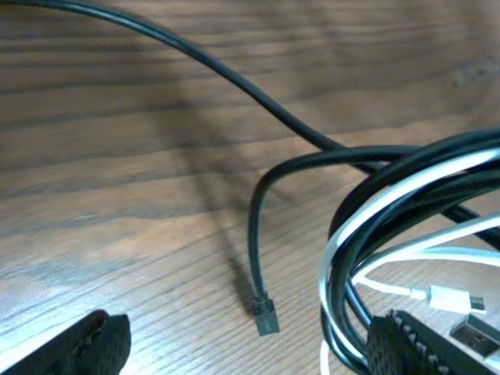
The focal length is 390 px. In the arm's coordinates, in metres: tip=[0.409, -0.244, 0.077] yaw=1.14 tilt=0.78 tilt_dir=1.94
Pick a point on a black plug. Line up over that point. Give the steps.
Black plug: pixel (263, 308)
Spot straight below the gripper: (134, 286)
Error right in the picture ≈ 0.063 m
Error up in the picture ≈ -0.015 m
Picture right, in the arm's axes = (cos(yaw), sin(yaw)) = (cos(1.14), sin(1.14)) = (0.418, 0.909)
Picture up, in the arm's axes = (-sin(yaw), cos(yaw)) = (-0.909, 0.418)
Move = error right × picture right + error up × picture up = 0.063 × (0.418, 0.909) + (-0.015) × (-0.909, 0.418) = (0.040, 0.051) m
Goal = tip + move = (0.409, -0.244) + (0.040, 0.051) = (0.449, -0.193) m
Distance to move = √(0.040² + 0.051²) = 0.065 m
Lined up to begin with (within 0.02 m)? 0.065 ≥ 0.02, so no
